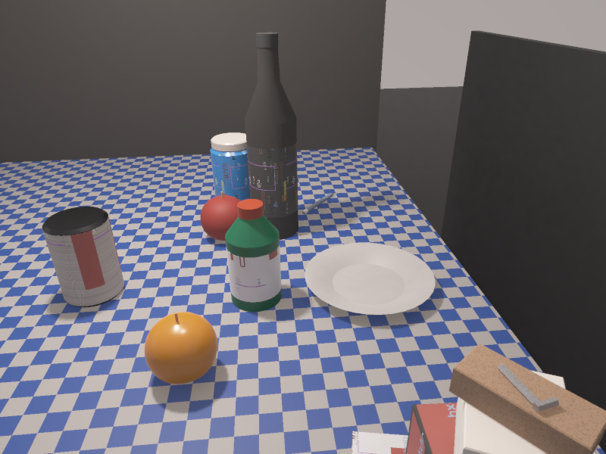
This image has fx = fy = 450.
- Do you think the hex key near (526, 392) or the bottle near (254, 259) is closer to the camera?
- The hex key.
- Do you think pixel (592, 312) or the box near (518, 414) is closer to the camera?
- The box near (518, 414).
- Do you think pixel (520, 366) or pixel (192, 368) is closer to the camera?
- Pixel (520, 366).
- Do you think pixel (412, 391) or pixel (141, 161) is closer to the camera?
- Pixel (412, 391).
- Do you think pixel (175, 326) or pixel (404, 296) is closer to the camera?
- Pixel (175, 326).
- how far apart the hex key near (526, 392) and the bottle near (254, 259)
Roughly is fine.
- 33 cm or so.
